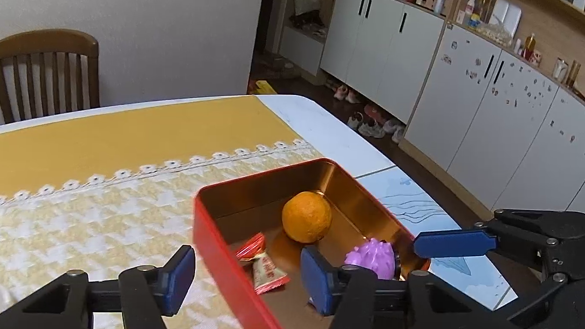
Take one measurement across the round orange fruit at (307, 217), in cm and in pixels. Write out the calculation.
True size ≈ 5.2 cm
Endpoints: (281, 217), (331, 217)
Size in pixels = 331 - 281 = 50 px
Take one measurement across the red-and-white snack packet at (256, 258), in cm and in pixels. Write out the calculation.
True size ≈ 5.2 cm
Endpoints: (246, 242), (274, 288)
Size in pixels = √((274 - 246)² + (288 - 242)²) = 54 px
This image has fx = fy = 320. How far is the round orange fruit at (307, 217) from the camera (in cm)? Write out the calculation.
Distance from the camera = focal length · true size / size in pixels = 320 · 5.2 / 50 = 33.3 cm
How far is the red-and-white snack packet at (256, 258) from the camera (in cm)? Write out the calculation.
Distance from the camera = focal length · true size / size in pixels = 320 · 5.2 / 54 = 30.8 cm
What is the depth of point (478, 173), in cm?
160.4
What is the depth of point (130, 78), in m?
1.163
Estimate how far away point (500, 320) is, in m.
0.053
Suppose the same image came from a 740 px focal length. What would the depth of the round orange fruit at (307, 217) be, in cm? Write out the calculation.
Distance from the camera = focal length · true size / size in pixels = 740 · 5.2 / 50 = 77.0 cm
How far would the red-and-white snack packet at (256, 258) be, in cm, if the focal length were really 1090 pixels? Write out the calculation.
Distance from the camera = focal length · true size / size in pixels = 1090 · 5.2 / 54 = 105.0 cm
